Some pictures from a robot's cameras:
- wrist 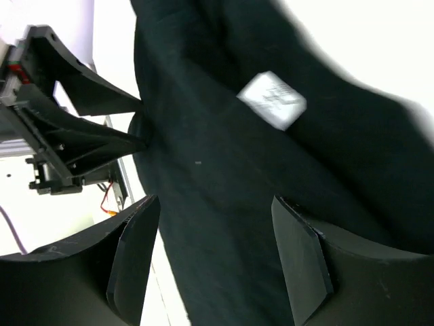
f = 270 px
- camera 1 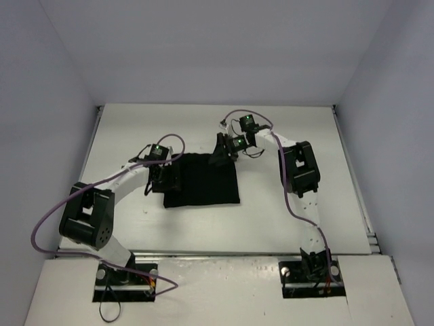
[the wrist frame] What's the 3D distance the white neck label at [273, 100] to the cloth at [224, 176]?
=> 6.4 centimeters
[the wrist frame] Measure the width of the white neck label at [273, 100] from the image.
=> 2.4 centimeters
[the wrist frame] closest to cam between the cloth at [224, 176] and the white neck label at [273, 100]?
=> the white neck label
